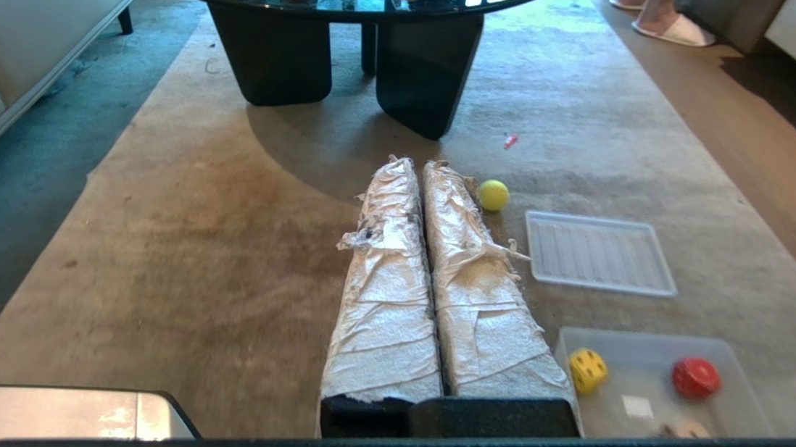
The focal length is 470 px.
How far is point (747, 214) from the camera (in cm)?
106.0
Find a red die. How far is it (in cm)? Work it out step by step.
Position in the image: (696, 378)
Endpoints: (696, 358), (696, 400)
Size in the image = 400 − 358 = 42 px
Physical size ≈ 6.7 cm
Depth = focal length × physical size ÷ size in the image = 470 × 6.7 ÷ 42 = 75.0 cm
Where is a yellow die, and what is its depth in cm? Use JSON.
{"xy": [588, 369], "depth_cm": 72.9}
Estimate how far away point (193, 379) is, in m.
0.756
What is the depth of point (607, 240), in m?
0.983
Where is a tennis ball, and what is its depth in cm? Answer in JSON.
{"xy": [493, 195], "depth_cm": 101.5}
